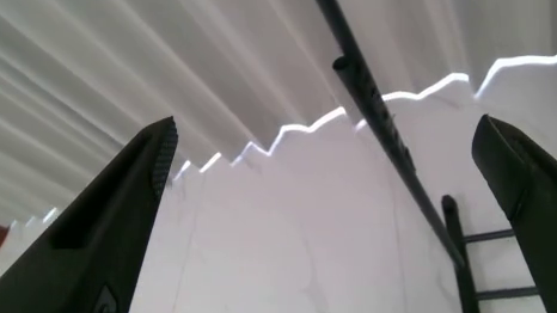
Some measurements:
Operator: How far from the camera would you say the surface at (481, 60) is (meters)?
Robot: 1.161
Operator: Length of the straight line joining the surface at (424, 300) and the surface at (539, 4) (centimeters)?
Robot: 84.7
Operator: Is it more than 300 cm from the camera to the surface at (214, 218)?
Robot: Nope.
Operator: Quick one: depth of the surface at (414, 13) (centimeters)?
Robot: 107.6
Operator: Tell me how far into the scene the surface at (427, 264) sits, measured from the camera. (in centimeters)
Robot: 100.5
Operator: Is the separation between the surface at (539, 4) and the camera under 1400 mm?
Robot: Yep.
